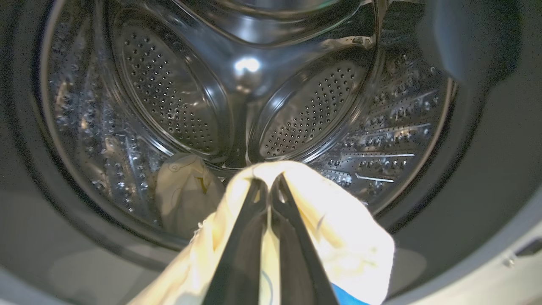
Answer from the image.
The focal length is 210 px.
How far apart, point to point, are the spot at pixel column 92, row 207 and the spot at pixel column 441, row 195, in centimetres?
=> 30.5 cm.
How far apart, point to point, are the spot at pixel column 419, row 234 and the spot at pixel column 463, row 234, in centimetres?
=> 3.4 cm.
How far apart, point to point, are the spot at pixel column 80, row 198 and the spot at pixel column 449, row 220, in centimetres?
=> 30.6 cm.
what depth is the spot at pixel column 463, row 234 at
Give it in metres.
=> 0.138 m.
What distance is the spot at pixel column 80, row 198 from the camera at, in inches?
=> 7.1 in.
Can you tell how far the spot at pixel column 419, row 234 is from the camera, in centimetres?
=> 16.9 cm.
